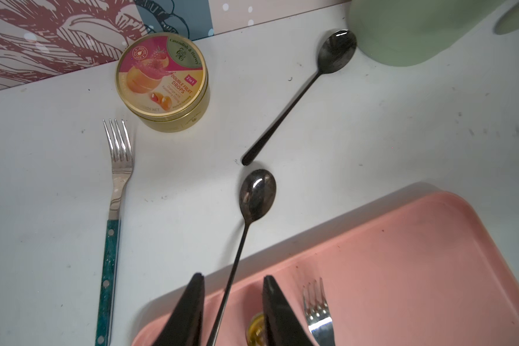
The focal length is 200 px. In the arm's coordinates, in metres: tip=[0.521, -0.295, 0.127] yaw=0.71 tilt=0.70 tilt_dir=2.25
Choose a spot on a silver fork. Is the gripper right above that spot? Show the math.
Silver fork: at (315, 305)
Going straight down, the gripper lands at: (232, 249)
Gap right in the picture ≈ 0.085 m
Gap up in the picture ≈ -0.050 m
Picture right, in the arm's axes = (cos(yaw), sin(yaw)) = (cos(0.71), sin(0.71)) = (0.758, 0.652)
Picture up, in the arm's axes = (-sin(yaw), cos(yaw)) = (-0.652, 0.758)
Move = gap right × picture right + gap up × picture up = 0.085 × (0.758, 0.652) + (-0.050) × (-0.652, 0.758) = (0.097, 0.018) m
New position = tip + move = (0.521, -0.295) + (0.097, 0.018) = (0.618, -0.277) m
Length of the move = √(0.097² + 0.018²) = 0.099 m
Lined up (within 0.02 m)? 0.099 ≥ 0.02, so no
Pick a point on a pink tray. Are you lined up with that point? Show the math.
Pink tray: at (422, 288)
Going straight down, the gripper lands at: (232, 249)
Gap right in the picture ≈ 0.198 m
Gap up in the picture ≈ -0.037 m
Picture right, in the arm's axes = (cos(yaw), sin(yaw)) = (cos(0.71), sin(0.71)) = (0.758, 0.652)
Picture up, in the arm's axes = (-sin(yaw), cos(yaw)) = (-0.652, 0.758)
Move = gap right × picture right + gap up × picture up = 0.198 × (0.758, 0.652) + (-0.037) × (-0.652, 0.758) = (0.174, 0.101) m
New position = tip + move = (0.521, -0.295) + (0.174, 0.101) = (0.695, -0.194) m
Length of the move = √(0.174² + 0.101²) = 0.201 m
Lined up (within 0.02 m)? 0.201 ≥ 0.02, so no
